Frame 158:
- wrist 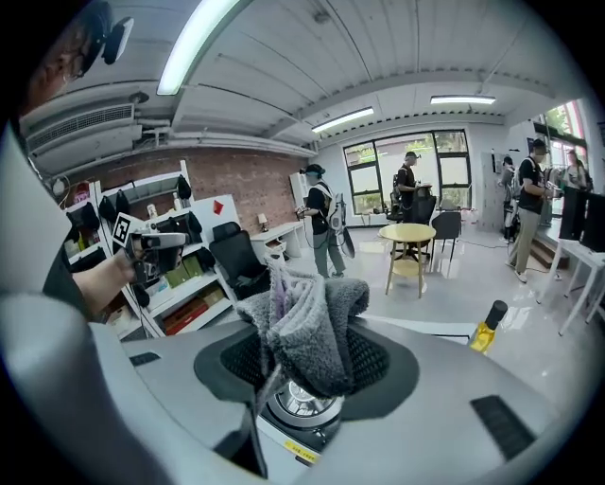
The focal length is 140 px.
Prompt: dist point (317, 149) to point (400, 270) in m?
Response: 4.42 m.

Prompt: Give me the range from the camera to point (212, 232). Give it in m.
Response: 1.61 m.

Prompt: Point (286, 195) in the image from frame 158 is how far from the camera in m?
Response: 3.68 m.

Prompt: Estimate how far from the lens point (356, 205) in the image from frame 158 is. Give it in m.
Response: 4.57 m.

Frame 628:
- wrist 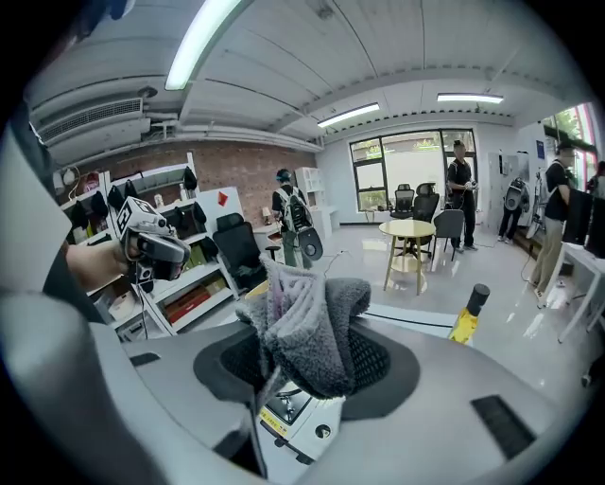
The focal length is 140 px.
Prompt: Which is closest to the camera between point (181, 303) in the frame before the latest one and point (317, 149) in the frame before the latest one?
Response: Point (181, 303) in the frame before the latest one.

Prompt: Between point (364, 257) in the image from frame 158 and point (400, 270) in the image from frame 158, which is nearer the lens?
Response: Point (400, 270) in the image from frame 158.

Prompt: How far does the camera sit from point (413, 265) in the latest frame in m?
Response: 1.44 m.

